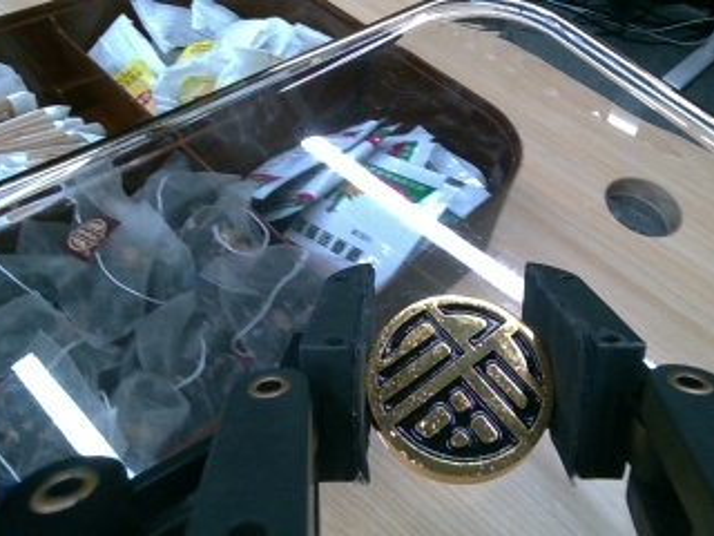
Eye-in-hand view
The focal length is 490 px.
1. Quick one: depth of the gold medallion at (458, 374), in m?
0.085 metres.
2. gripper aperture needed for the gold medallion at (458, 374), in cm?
3.2 centimetres.
